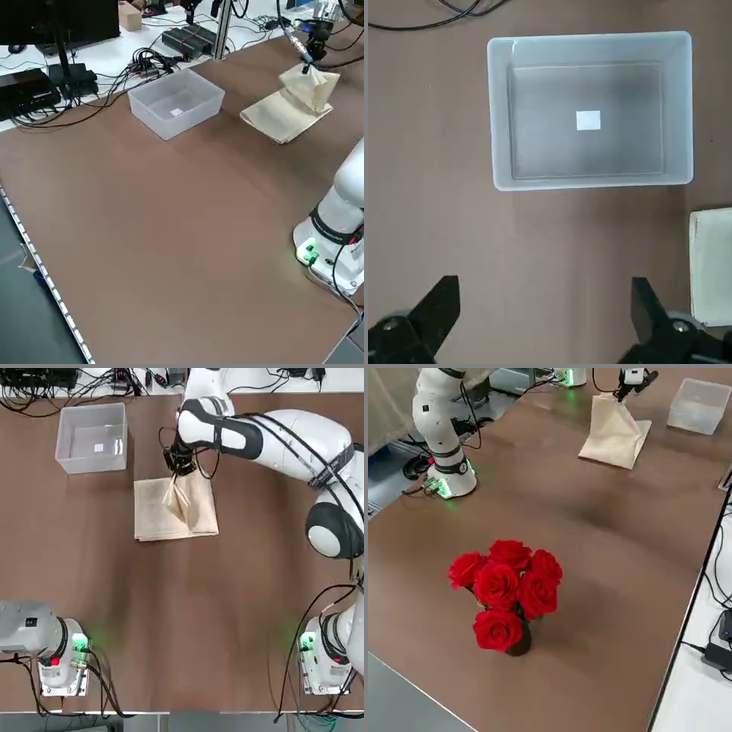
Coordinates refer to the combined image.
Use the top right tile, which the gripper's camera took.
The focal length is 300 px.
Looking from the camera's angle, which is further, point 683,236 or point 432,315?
point 683,236

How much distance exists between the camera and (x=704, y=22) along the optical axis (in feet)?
1.779

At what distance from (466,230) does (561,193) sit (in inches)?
7.85

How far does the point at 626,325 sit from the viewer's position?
578mm

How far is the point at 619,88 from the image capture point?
1.829ft

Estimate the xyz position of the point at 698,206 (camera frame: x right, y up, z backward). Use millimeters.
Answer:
(291, -47, -562)

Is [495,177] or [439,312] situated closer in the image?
[439,312]

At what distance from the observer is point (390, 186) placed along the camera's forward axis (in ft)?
1.918

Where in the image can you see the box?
(590, 110)

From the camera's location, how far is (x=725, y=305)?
0.549 metres

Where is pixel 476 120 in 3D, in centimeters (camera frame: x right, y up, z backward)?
(-14.1, 11.8, -57.1)

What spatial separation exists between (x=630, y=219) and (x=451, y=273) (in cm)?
37.2

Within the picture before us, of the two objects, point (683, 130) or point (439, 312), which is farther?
point (683, 130)

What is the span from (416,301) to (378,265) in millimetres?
102

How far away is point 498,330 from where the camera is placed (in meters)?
0.591

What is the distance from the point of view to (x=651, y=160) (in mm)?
563

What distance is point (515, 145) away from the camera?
573mm

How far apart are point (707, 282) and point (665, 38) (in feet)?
1.490
